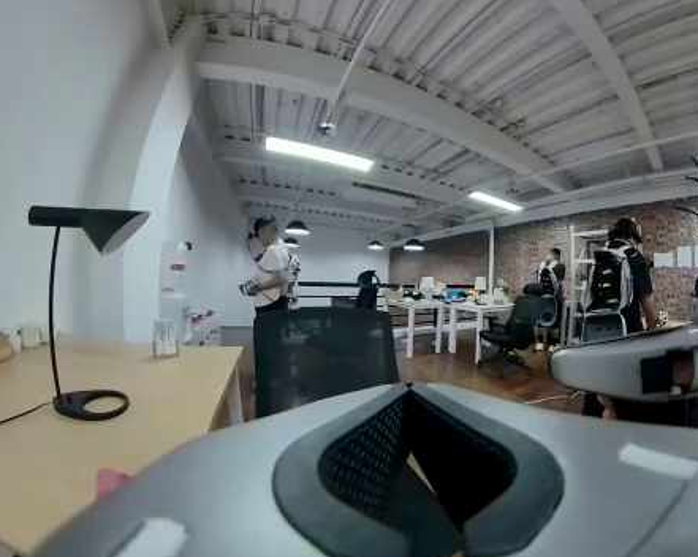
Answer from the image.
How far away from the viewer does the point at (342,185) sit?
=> The camera is 4546 millimetres from the point at (342,185).
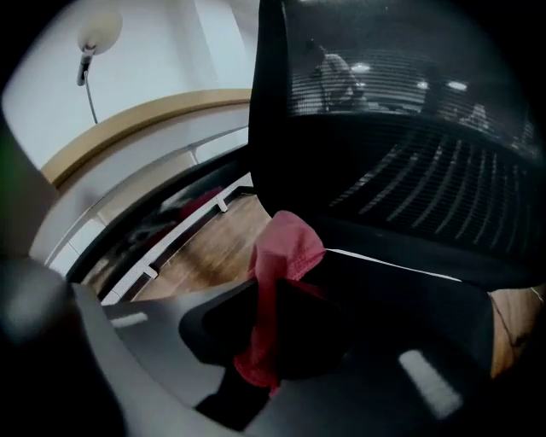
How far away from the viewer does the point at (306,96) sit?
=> The camera is 87 millimetres from the point at (306,96).
